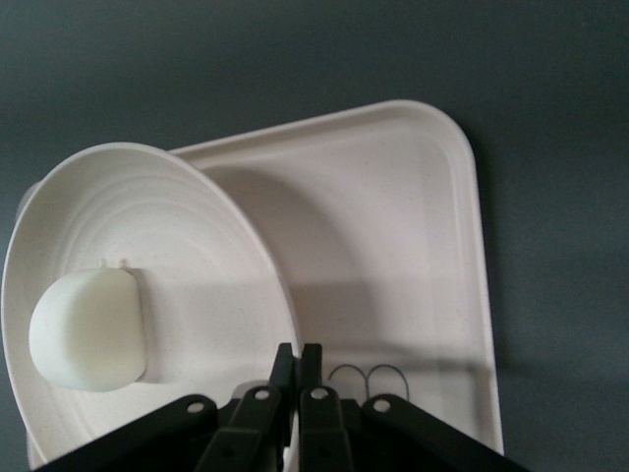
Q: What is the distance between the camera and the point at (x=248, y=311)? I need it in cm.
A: approximately 17.2 cm
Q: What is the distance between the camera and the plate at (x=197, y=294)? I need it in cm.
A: approximately 18.1 cm
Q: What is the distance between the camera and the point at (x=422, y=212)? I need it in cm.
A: approximately 17.8 cm
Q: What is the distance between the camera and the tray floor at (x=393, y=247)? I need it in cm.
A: approximately 18.3 cm
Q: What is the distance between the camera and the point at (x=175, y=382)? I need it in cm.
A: approximately 18.7 cm
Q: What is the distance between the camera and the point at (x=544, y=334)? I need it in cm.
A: approximately 15.9 cm
